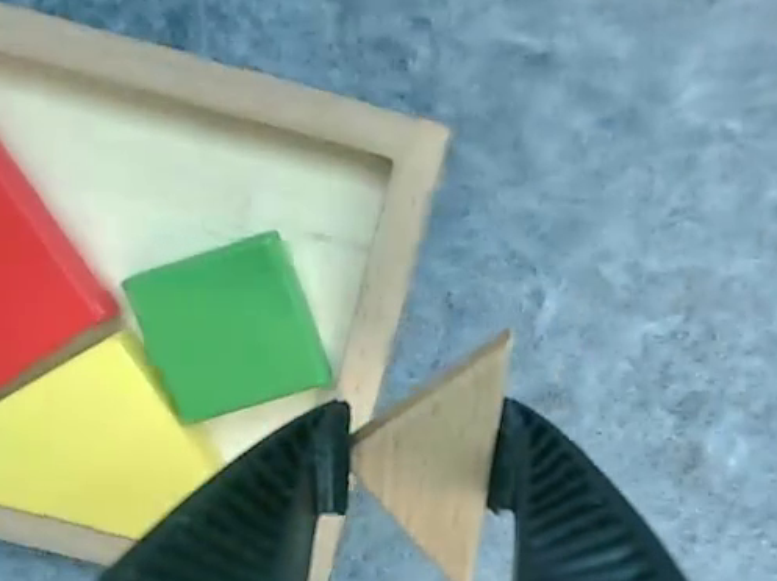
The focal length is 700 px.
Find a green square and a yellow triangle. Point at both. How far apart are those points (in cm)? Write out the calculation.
Green square: pixel (232, 344), depth ≈ 15.3 cm
Yellow triangle: pixel (86, 447), depth ≈ 16.0 cm
Gap in the image plane ≈ 4.2 cm
Depth gap = 16.0 - 15.3 = 0.7 cm
Total distance = √(gap in the image plane² + depth gap²) = √(4.2² + 0.7²) = 4.3 cm
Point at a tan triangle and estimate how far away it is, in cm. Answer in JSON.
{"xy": [422, 455], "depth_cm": 11.4}
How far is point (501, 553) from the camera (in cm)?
17.5
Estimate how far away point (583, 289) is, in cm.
15.8
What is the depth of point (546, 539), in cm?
9.2
